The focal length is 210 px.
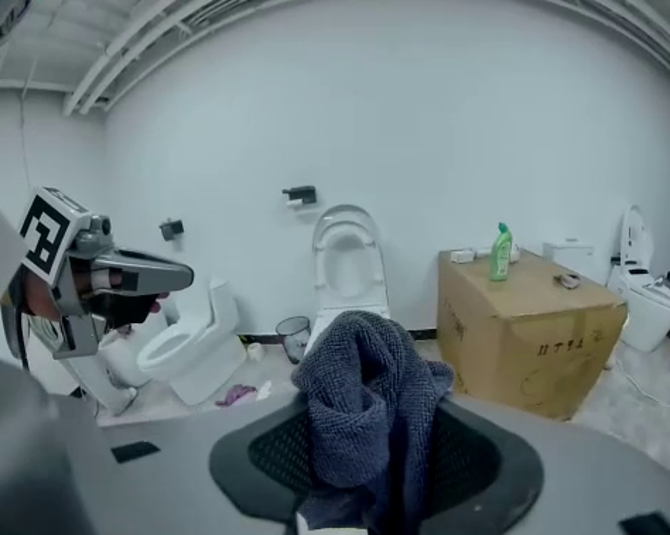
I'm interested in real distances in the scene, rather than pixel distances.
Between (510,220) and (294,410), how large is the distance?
1.454 m

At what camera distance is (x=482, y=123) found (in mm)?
903

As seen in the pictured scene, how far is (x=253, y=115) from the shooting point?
1.201 m

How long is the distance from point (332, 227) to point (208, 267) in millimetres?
1146

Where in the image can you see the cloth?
[369,417]

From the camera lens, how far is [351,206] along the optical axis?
1043 mm

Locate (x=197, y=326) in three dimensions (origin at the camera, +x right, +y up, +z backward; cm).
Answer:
(-87.8, -35.4, -124.5)

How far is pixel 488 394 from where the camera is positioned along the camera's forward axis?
51.8 centimetres

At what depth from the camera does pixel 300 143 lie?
46.96 inches

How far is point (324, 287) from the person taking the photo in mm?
1077

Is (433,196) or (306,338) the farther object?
(306,338)

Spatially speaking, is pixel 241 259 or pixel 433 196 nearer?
pixel 433 196

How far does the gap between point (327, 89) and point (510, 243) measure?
126.0 cm

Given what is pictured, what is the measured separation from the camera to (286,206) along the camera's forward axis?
52.13 inches

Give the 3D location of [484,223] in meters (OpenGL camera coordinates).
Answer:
(0.866, 0.277, -1.059)

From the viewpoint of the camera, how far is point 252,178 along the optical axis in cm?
132.4

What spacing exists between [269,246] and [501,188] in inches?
58.60

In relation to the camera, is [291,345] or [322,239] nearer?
[322,239]
